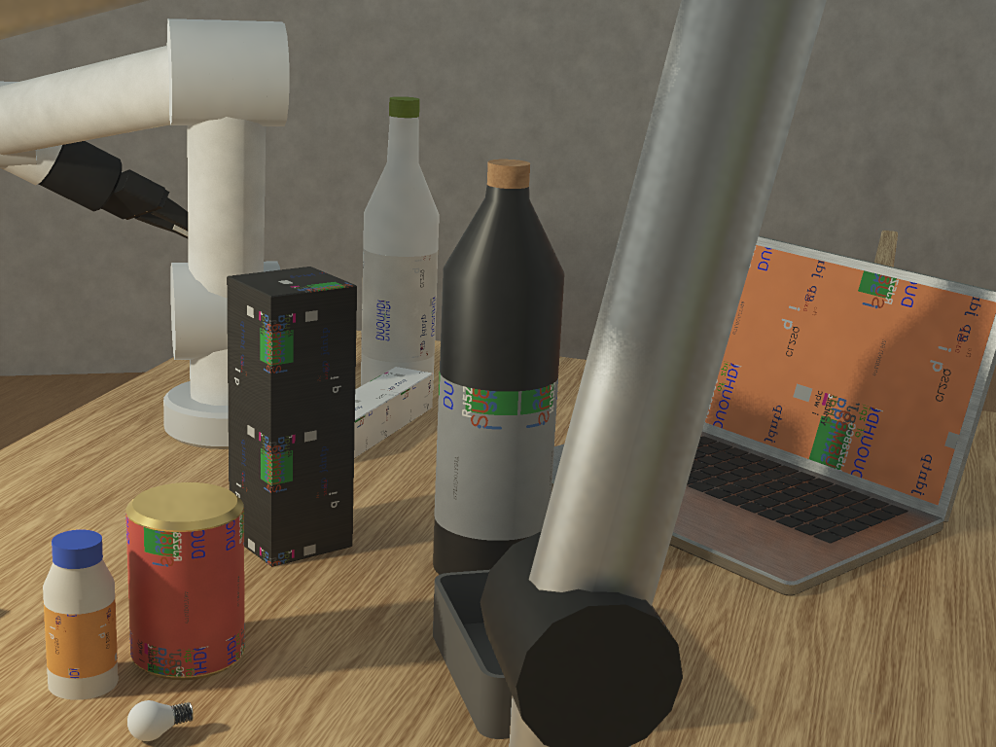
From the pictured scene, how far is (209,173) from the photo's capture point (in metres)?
1.263

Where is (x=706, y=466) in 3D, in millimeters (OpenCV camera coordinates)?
(188, 84, 1319)

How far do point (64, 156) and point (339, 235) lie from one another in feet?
7.987

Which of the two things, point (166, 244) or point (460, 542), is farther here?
point (166, 244)

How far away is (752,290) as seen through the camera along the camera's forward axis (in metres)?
1.389

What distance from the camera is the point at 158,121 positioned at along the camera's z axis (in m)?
1.308

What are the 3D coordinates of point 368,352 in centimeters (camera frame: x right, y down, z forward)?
(-13.3, -2.1, 149.6)

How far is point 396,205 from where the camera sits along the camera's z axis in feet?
4.735

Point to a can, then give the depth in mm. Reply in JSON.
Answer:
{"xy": [186, 580], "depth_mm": 914}

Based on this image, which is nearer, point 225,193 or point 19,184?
point 225,193

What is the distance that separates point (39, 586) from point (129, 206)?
25.29 inches

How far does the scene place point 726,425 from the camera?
1392mm

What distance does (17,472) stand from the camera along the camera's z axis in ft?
4.144

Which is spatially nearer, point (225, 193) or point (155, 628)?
point (155, 628)

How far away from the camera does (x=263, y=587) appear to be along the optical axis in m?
1.071

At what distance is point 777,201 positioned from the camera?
166.91 inches

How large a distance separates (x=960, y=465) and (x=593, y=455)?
0.657m

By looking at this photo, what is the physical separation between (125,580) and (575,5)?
122.47 inches
